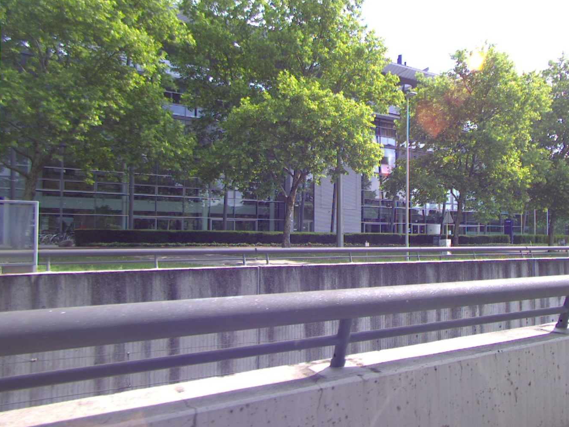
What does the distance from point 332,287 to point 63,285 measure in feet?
19.3

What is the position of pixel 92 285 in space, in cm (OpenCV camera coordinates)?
(-372, 137, 868)

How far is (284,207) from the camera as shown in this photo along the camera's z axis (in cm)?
4832

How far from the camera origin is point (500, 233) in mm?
45058

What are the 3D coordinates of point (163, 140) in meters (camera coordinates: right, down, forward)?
(-5.52, -3.20, 20.21)

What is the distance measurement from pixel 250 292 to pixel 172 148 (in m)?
10.7

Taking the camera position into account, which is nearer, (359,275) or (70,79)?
(70,79)

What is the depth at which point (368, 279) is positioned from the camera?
11253 millimetres

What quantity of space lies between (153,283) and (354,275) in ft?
16.3

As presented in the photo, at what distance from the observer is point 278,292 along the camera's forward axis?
10189mm

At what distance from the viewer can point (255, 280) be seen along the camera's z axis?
9.97 meters

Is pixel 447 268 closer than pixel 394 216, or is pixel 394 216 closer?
pixel 447 268

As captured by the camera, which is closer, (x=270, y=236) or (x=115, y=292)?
(x=115, y=292)

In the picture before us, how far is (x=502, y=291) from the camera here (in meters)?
13.4

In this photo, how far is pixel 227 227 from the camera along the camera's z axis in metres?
33.3

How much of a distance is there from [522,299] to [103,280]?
12980 mm

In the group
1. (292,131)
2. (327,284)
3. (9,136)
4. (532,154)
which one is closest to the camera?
(327,284)

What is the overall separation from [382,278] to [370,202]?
42.7 m

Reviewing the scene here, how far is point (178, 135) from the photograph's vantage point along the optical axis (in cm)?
2000

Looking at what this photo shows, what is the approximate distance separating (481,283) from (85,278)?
11.2 meters

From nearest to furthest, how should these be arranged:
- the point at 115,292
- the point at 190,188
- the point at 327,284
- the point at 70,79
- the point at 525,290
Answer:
the point at 70,79 < the point at 115,292 < the point at 327,284 < the point at 525,290 < the point at 190,188

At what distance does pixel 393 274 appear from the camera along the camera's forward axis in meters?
11.6

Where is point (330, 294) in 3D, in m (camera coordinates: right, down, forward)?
(1.18, 2.02, 10.72)
